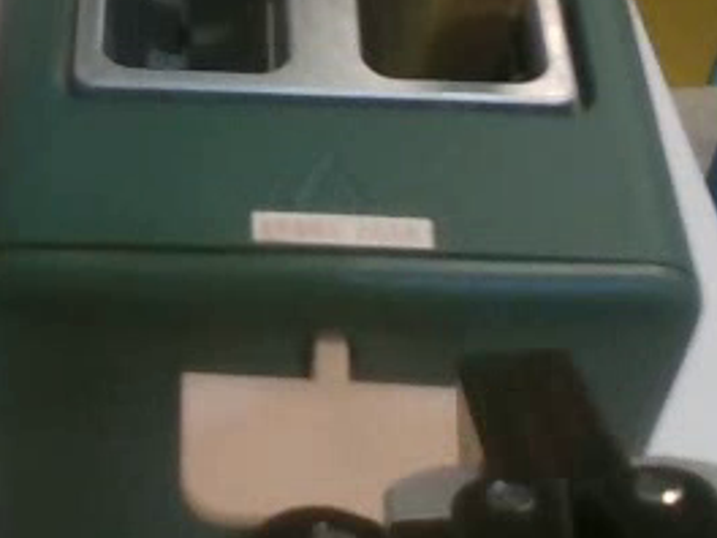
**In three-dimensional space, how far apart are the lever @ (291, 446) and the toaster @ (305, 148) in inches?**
Around 2.1 inches.

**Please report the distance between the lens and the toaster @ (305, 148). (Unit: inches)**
Around 11.3 inches.

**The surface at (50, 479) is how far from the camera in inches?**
Around 12.2 inches.

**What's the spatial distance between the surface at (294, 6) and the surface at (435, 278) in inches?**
Around 2.6 inches.

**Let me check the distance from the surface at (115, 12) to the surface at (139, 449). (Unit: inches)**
Around 3.3 inches.

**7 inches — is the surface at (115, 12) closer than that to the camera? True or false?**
False.

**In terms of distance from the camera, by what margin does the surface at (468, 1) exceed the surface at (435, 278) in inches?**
Around 1.7 inches.

